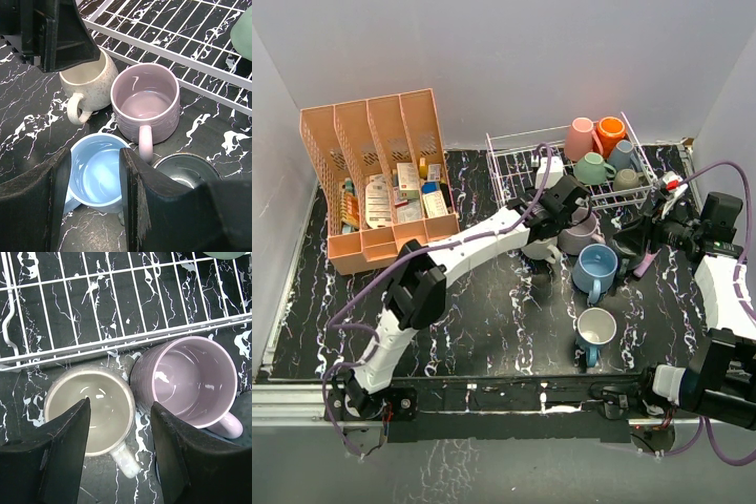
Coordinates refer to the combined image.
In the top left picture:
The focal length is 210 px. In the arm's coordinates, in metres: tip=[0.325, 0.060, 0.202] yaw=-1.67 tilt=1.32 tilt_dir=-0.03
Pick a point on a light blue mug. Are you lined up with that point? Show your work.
Light blue mug: at (96, 185)
Where the gripper would land if lowered vertically: (127, 188)
Error right in the picture: about -0.034 m
Error up in the picture: about -0.002 m
Picture right, in the arm's axes = (cos(yaw), sin(yaw)) = (cos(-1.67), sin(-1.67)) = (-0.099, -0.995)
Picture up, in the arm's axes = (-sin(yaw), cos(yaw)) = (0.995, -0.099)
Move = error right * picture right + error up * picture up = -0.034 * (-0.099, -0.995) + (-0.002) * (0.995, -0.099) = (0.001, 0.034) m
New position = tip + move = (0.325, 0.060) + (0.001, 0.034) = (0.326, 0.094) m
Distance to move = sqrt(0.001^2 + 0.034^2) = 0.034 m
Lined up (within 0.02 m)? 0.034 >= 0.02, so no
